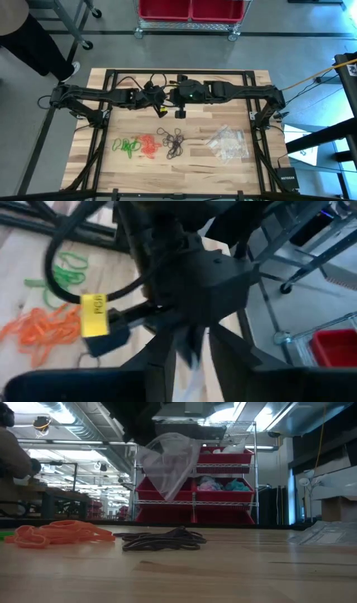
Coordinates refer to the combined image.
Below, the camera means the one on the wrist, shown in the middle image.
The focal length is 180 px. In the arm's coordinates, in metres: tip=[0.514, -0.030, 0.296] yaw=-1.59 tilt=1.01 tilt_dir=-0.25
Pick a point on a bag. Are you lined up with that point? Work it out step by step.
Bag: at (195, 378)
Going straight down, the gripper lands at: (128, 396)
Gap right in the picture ≈ 0.145 m
Gap up in the picture ≈ 0.043 m
Picture right, in the arm's axes = (cos(yaw), sin(yaw)) = (cos(-1.59), sin(-1.59)) = (-0.019, -1.000)
Picture up, in the arm's axes = (-sin(yaw), cos(yaw)) = (1.000, -0.019)
Move = gap right × picture right + gap up × picture up = 0.145 × (-0.019, -1.000) + 0.043 × (1.000, -0.019) = (0.040, -0.146) m
Target = tip + move = (0.514, -0.030) + (0.040, -0.146) = (0.554, -0.176) m
Distance to move = √(0.040² + (-0.146)²) = 0.151 m
Lined up (within 0.02 m)? 0.151 ≥ 0.02, so no
